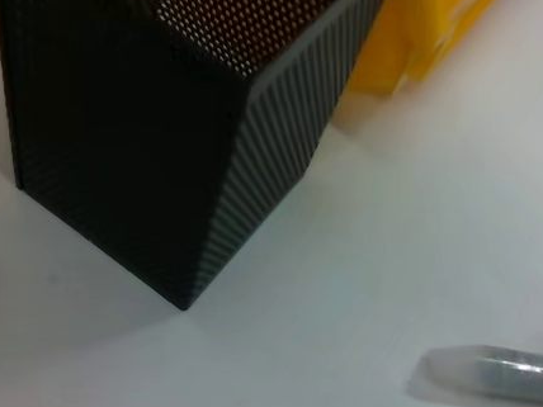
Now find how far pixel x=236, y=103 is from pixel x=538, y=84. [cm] About 20.8 cm, straight-line.
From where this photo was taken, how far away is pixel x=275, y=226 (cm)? Estimated at 26.0 cm.
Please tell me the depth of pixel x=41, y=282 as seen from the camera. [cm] Approximately 23.2 cm.
